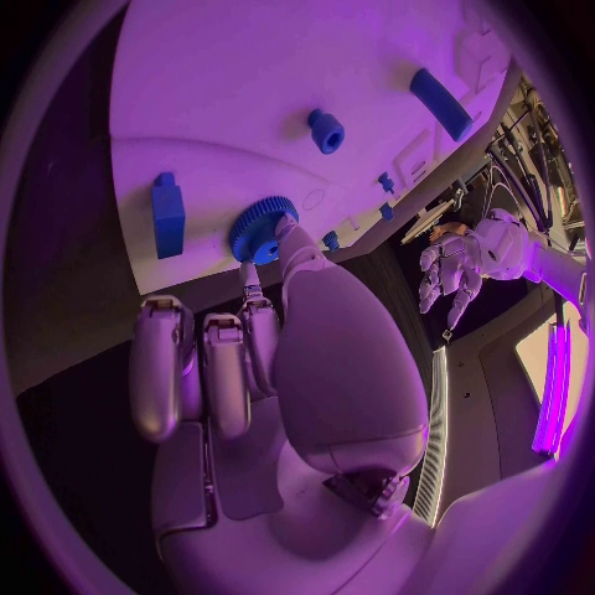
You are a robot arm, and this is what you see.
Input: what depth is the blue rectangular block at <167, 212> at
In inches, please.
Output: 2.0in.
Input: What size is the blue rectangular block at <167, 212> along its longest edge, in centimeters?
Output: 3.1cm.
